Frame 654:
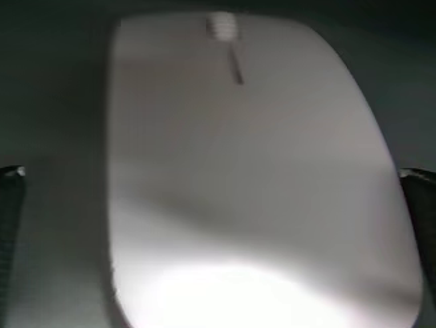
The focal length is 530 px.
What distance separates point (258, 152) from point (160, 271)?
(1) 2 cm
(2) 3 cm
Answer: 2
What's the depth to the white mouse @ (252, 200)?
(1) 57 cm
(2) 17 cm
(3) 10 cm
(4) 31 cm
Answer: 3
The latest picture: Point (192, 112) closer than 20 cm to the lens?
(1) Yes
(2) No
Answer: 1
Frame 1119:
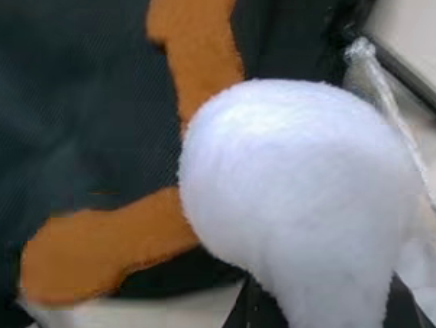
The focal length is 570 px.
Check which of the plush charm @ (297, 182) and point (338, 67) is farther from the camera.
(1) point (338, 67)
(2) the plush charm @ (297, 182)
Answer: 1
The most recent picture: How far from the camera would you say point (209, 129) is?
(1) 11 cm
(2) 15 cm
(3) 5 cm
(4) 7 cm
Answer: 4
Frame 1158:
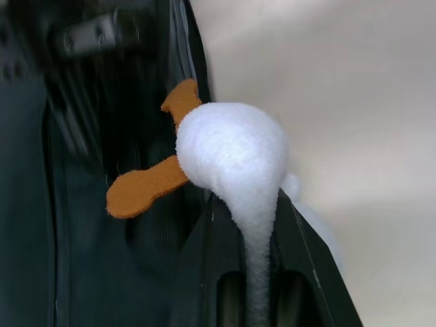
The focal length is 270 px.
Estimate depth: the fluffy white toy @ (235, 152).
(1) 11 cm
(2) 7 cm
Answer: 2
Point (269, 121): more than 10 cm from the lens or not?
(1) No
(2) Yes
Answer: 1
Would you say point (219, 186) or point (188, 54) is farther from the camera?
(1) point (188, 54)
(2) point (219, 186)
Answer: 1
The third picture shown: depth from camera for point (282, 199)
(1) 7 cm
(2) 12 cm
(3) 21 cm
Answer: 1
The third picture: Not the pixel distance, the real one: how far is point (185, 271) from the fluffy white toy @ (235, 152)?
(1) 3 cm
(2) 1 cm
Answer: 1
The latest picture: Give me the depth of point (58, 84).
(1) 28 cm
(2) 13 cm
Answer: 2
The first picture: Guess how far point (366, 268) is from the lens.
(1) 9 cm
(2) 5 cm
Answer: 1
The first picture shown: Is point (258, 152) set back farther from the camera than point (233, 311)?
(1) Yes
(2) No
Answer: 1
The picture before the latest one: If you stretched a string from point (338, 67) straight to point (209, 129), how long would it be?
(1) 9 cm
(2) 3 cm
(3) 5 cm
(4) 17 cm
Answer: 3
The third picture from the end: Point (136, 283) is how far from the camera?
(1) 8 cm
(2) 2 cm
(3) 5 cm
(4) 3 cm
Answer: 1
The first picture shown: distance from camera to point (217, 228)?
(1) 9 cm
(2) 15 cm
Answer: 1
